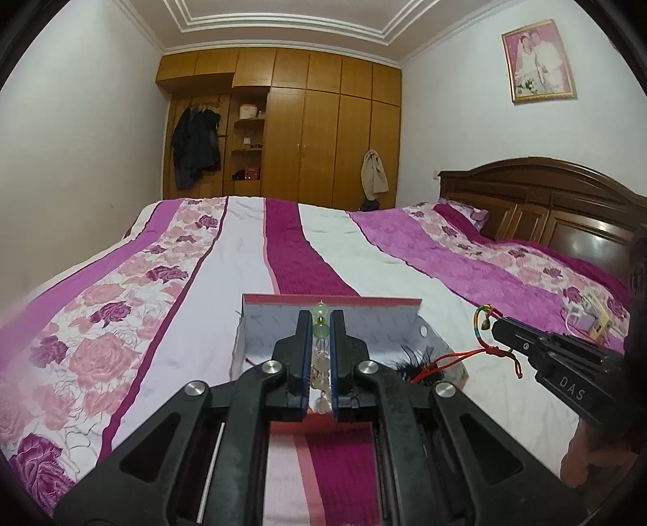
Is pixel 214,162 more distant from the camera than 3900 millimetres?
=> no
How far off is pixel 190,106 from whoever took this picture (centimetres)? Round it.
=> Looks like 245 centimetres.
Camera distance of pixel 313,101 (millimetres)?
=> Maybe 2316 millimetres.
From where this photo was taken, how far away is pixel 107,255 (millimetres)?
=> That's 602 millimetres.
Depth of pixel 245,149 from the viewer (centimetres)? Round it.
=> Depth: 245 centimetres.
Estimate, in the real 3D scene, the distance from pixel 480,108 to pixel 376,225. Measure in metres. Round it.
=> Straight line: 1.45 metres.
